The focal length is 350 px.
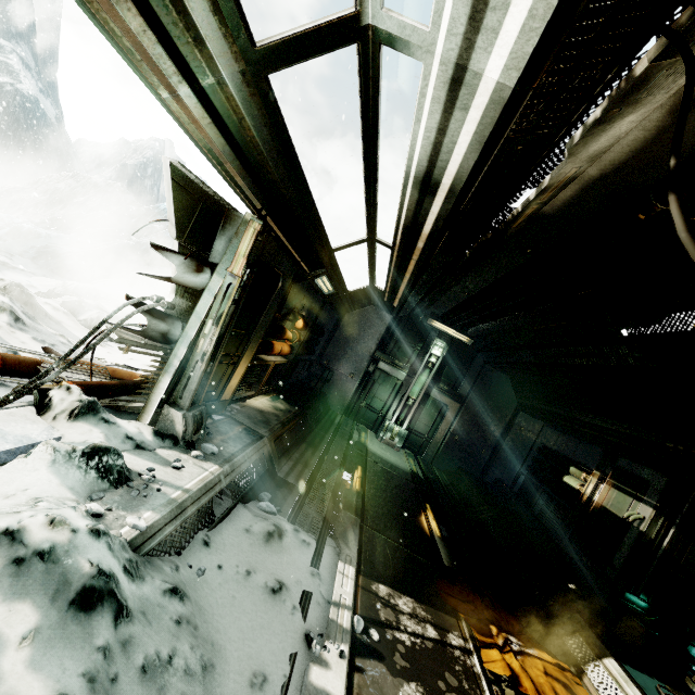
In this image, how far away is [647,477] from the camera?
24.1ft

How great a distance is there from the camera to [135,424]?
3699 millimetres

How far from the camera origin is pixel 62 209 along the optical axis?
65.6ft

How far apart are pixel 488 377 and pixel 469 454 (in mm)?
2794

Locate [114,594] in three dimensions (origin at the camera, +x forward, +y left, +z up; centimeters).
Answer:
(195, 131, -139)

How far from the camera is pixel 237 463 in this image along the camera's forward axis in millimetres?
4355

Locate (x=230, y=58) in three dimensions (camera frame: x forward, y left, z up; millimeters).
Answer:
(1945, 654, 1620)

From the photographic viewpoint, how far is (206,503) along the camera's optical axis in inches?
146

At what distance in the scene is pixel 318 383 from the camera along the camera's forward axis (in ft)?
37.7

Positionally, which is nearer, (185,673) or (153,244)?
(185,673)

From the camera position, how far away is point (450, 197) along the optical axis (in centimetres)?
327

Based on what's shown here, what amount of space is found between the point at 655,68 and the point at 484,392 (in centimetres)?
1127

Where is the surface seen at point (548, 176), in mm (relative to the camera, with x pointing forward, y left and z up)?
(3154, -1829, 1553)

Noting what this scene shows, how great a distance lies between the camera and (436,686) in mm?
3172

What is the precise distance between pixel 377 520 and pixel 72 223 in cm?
1928

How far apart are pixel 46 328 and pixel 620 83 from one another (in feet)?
24.3

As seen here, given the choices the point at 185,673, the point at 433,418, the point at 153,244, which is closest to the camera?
the point at 185,673

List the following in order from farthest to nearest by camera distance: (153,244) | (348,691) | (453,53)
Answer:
(153,244), (348,691), (453,53)

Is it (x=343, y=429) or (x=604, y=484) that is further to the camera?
(x=343, y=429)

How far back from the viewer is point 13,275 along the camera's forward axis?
36.5ft

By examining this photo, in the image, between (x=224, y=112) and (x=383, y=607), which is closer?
(x=224, y=112)

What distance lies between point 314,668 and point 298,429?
505 centimetres

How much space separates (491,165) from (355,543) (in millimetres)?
4658
